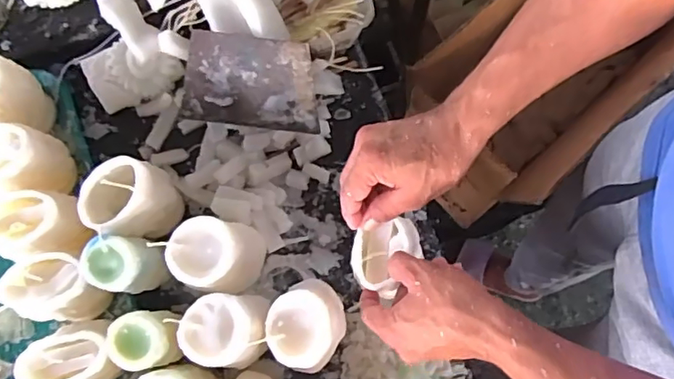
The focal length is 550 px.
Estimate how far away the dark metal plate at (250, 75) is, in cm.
56.4
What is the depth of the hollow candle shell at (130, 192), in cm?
55.0
